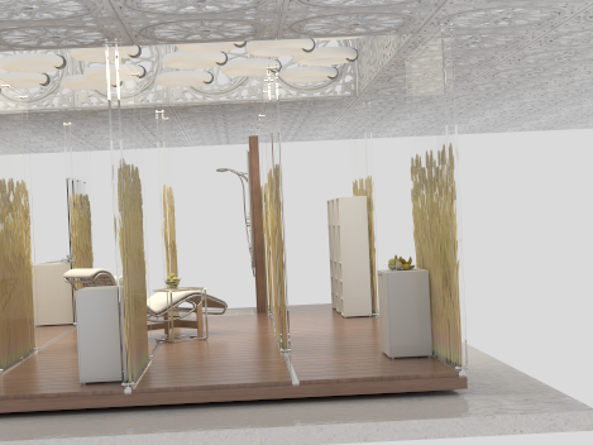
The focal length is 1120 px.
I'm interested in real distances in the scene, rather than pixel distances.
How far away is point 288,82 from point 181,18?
20.2ft

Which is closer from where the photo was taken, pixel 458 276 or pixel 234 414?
pixel 234 414

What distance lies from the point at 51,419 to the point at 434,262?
10.8 ft

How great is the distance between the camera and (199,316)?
12106mm

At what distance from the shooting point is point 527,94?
1537 centimetres

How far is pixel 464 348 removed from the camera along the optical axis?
8.42m

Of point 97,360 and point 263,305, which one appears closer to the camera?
point 97,360

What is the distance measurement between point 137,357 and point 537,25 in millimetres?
4483

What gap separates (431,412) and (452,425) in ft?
0.87

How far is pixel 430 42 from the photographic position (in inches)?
349

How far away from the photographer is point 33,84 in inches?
539

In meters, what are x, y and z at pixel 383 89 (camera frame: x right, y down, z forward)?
(1.08, -1.65, 13.96)

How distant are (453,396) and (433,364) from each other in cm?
61

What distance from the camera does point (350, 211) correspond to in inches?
538

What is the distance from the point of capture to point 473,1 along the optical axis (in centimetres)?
869

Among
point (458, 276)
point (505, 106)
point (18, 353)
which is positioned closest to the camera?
point (458, 276)

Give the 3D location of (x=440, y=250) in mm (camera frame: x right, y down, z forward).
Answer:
(1132, 225, 8839)

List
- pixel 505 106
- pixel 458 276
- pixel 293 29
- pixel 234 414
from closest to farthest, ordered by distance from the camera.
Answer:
pixel 234 414
pixel 458 276
pixel 293 29
pixel 505 106

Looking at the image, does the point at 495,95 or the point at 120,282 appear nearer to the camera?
the point at 120,282

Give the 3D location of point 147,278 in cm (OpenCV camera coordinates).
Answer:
(-133, 50, 995)

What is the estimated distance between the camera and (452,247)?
8410 mm

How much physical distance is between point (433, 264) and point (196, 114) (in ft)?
24.2

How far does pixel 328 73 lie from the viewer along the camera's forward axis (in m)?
14.0
